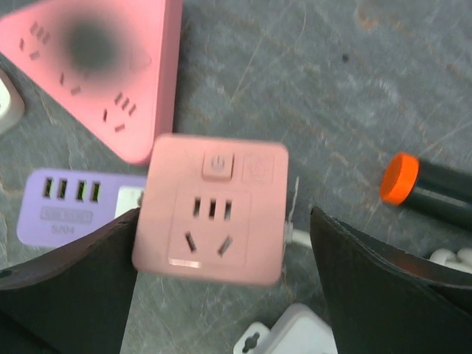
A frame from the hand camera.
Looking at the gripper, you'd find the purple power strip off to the left in this shot.
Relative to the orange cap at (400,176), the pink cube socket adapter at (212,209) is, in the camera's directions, 10.8 cm left, 1.4 cm down and 6.0 cm back.
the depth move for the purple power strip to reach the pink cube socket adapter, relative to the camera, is closer
